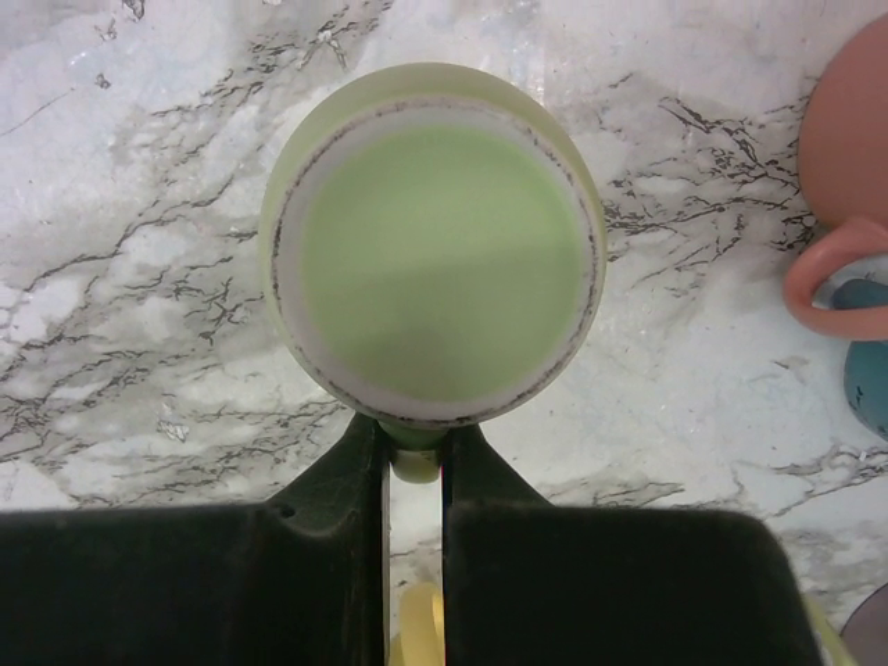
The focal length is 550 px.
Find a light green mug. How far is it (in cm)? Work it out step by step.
Position in the image: (433, 228)
Opposite edges: (432, 64), (432, 429)
Size in pixels = 429 - 64 = 365 px
True size ≈ 6.5 cm
Distance from the camera = focal length * true size / size in pixels = 550 * 6.5 / 365 = 9.8 cm
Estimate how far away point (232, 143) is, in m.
0.177
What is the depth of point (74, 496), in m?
0.217
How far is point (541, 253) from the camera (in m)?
0.094
